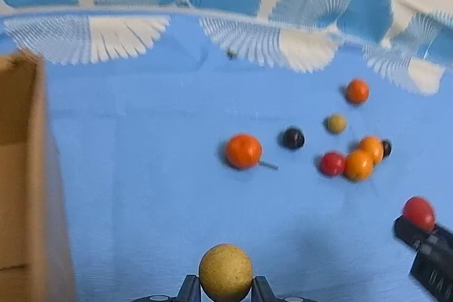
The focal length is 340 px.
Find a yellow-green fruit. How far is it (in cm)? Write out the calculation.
Position in the image: (225, 268)
Endpoints: (199, 274), (252, 274)
Apparent size = 252 - 199 = 53 px
Physical size: about 2.2 cm
Distance from the camera = focal length * physical size / apparent size = 340 * 2.2 / 53 = 14.1 cm
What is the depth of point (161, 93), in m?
0.40
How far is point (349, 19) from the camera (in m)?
0.57
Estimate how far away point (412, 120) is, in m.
0.51
